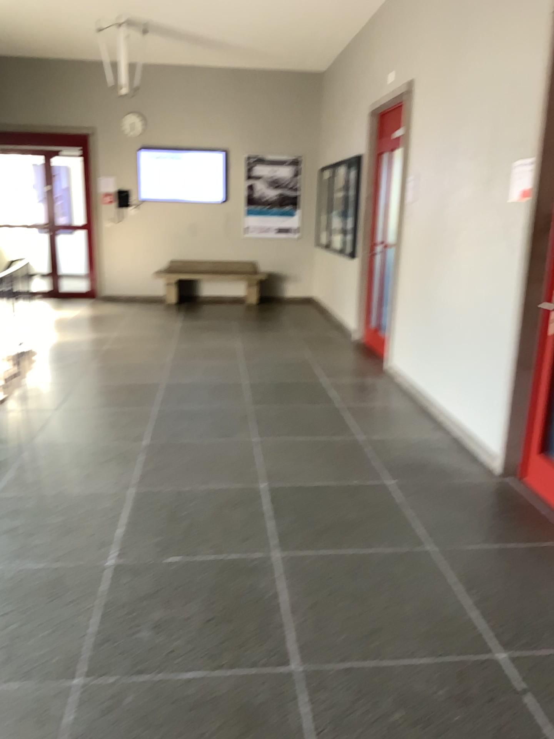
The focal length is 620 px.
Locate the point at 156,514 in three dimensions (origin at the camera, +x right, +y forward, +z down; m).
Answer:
(-0.59, 2.98, 0.71)

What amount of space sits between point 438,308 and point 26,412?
9.89 feet

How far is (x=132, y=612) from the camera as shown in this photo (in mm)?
2262

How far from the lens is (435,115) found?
445 cm

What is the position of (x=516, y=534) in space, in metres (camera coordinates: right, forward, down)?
(1.11, 2.87, 0.77)

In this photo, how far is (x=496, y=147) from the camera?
3516mm

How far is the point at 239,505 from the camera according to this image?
3098 millimetres

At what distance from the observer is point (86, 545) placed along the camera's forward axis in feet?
8.82

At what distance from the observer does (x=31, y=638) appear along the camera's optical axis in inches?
83.5

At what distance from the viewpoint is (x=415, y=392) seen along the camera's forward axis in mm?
4879

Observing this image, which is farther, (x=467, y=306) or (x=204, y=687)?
(x=467, y=306)

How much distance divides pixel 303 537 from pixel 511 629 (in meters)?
0.94

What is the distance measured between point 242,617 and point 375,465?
1.58 m

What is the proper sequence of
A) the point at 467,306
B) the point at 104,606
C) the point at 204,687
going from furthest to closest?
the point at 467,306
the point at 104,606
the point at 204,687

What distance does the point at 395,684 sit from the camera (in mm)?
1942

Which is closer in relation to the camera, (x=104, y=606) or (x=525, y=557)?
(x=104, y=606)

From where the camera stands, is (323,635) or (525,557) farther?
(525,557)

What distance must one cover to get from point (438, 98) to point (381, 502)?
9.66ft

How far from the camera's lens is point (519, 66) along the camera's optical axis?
3256 millimetres

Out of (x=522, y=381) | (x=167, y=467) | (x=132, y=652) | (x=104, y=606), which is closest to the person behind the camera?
(x=132, y=652)

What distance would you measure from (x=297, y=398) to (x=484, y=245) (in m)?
1.88

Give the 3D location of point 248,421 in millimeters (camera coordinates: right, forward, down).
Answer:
(-210, 4332, 379)

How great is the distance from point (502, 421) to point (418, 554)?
110 cm
